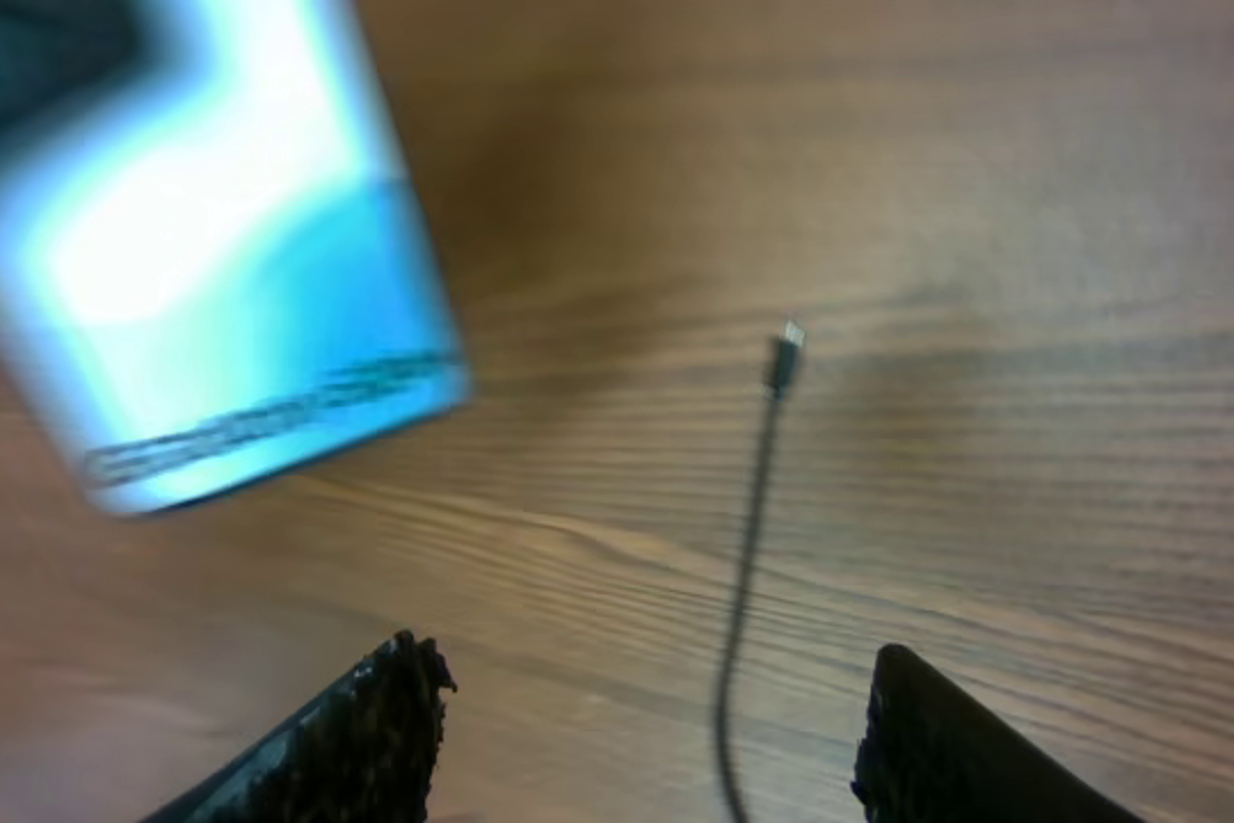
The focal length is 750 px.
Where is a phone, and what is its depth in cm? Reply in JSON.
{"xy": [190, 248], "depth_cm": 14.6}
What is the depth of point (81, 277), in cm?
13.9
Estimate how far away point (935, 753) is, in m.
0.073
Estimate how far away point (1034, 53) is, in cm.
27.5
